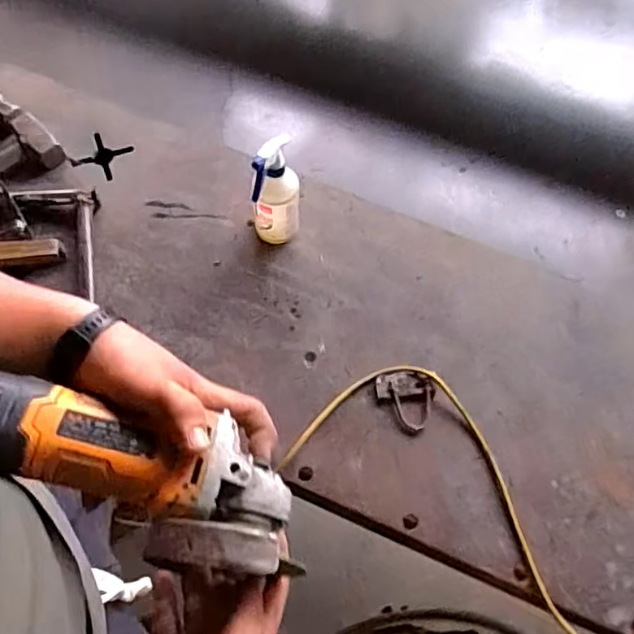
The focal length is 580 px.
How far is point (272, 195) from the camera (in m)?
0.857
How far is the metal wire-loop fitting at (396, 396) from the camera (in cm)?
87.5
